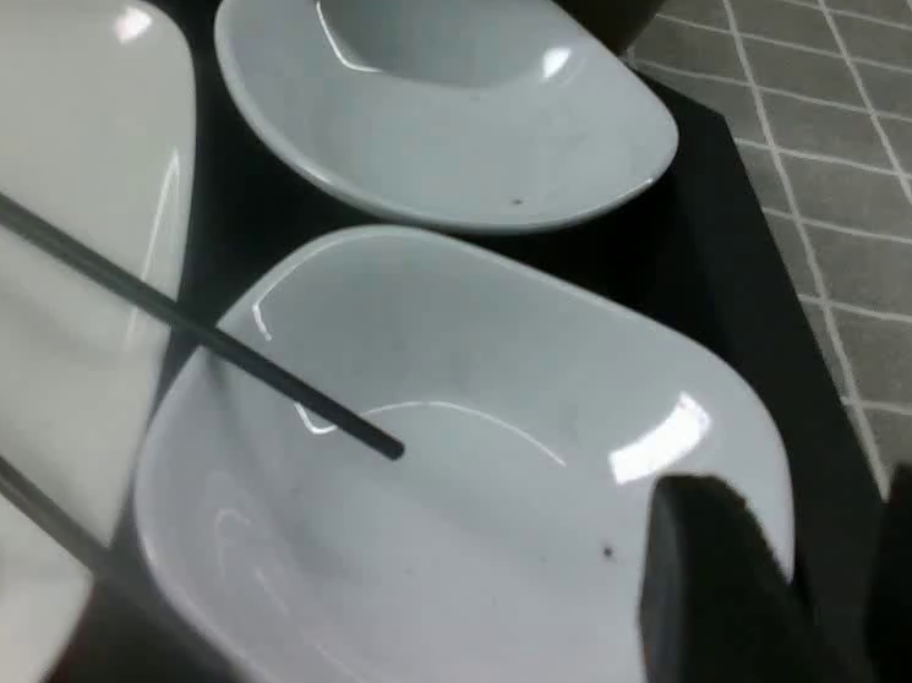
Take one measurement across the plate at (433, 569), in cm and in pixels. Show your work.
Physical span ≈ 14.1 cm
Edge pixels: (142, 455), (782, 455)
Span in pixels = 782 − 142 = 640 px
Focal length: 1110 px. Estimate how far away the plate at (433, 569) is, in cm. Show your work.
Distance = focal length × physical span / span in pixels = 1110 × 14.1 / 640 = 24.5 cm
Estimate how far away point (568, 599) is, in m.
0.236
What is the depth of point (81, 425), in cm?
23.2
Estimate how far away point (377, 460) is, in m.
0.253
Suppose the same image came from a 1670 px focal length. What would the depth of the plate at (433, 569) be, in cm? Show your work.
Distance = focal length × physical span / span in pixels = 1670 × 14.1 / 640 = 36.8 cm
